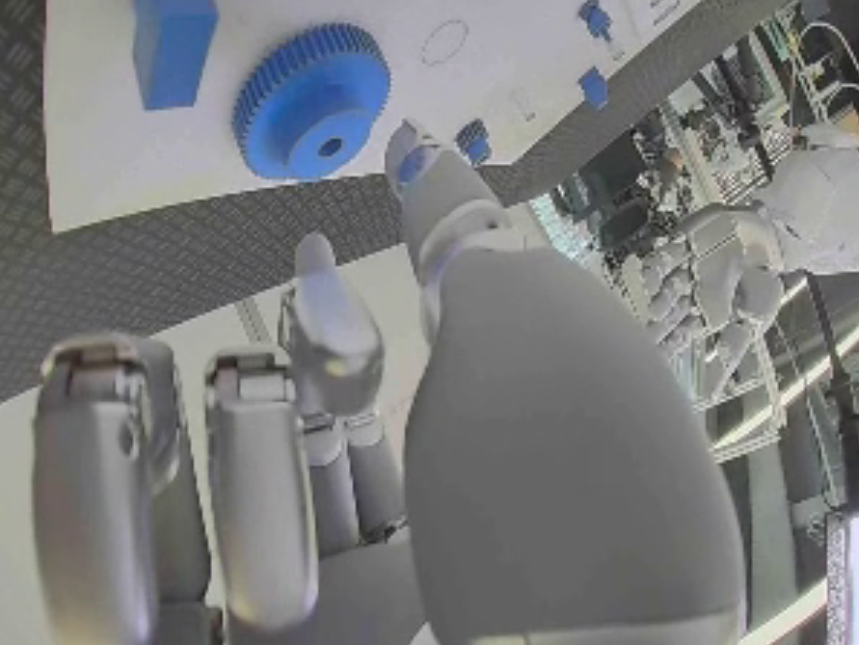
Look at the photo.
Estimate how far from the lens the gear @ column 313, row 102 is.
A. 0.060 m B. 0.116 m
B
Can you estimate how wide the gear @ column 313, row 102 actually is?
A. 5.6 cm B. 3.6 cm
A
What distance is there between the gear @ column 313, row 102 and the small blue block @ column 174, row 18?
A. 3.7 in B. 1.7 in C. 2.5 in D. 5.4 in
C
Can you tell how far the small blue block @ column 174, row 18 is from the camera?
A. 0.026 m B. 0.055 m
B
